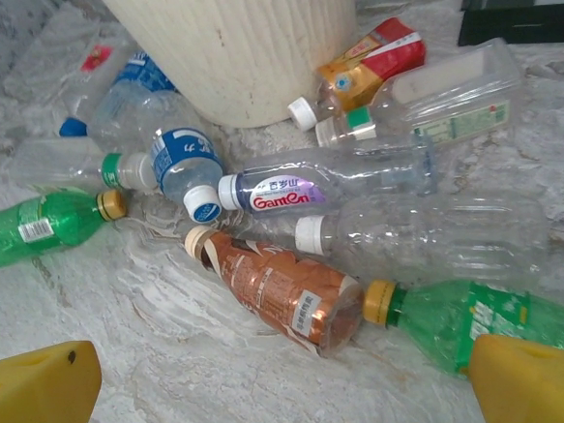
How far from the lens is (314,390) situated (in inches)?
10.79

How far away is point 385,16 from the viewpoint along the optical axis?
17.27 inches

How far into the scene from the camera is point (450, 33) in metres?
0.395

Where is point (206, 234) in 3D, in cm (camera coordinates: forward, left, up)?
(32.7, 6.5, -2.0)

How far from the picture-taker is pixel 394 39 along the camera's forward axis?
0.335 metres

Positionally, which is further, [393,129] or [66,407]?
[393,129]

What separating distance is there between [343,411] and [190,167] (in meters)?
0.235

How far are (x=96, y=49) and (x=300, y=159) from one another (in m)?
0.381

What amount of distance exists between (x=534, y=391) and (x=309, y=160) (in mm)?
251

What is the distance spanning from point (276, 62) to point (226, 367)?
265 mm

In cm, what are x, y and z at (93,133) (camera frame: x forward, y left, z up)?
(41.4, 20.8, 8.6)

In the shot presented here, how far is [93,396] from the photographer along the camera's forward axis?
0.300 feet

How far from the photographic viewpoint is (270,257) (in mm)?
273

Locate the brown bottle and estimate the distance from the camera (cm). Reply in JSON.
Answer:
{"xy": [280, 290], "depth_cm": 25.2}

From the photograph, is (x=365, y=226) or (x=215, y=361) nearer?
(x=365, y=226)

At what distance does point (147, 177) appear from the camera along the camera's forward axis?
0.397m

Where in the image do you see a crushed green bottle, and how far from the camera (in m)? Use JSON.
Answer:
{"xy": [474, 315], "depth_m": 0.212}

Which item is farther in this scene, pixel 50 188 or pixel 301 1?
pixel 50 188

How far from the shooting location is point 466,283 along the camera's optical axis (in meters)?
0.229
